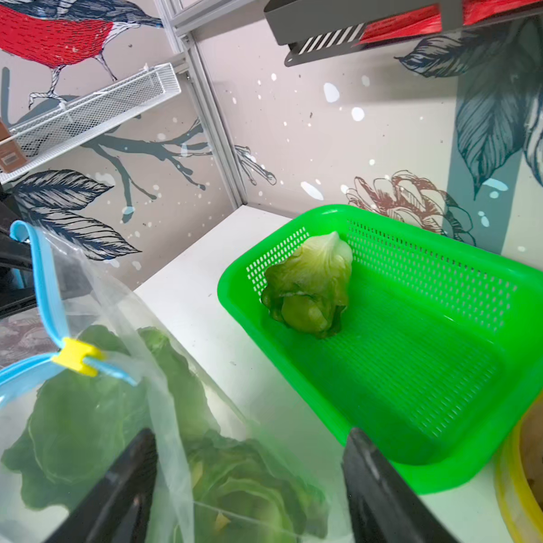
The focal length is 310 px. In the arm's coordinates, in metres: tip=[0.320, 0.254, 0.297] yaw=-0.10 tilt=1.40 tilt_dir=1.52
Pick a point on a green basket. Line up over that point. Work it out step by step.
Green basket: at (464, 329)
Where the gripper would land: below the picture
Error right in the picture ≈ 0.214 m
Error up in the picture ≈ 0.229 m
Picture right, in the arm's axes = (cos(yaw), sin(yaw)) = (cos(-0.10), sin(-0.10)) = (0.995, -0.100)
Picture up, in the arm's axes = (-sin(yaw), cos(yaw)) = (0.100, 0.995)
Move = error right × picture right + error up × picture up = 0.214 × (0.995, -0.100) + 0.229 × (0.100, 0.995) = (0.236, 0.206) m
Target = tip + move = (0.320, 0.254) + (0.236, 0.206) = (0.556, 0.460) m
Length of the move = √(0.236² + 0.206²) = 0.313 m
Lined up already (within 0.02 m)? 0.313 ≥ 0.02, so no
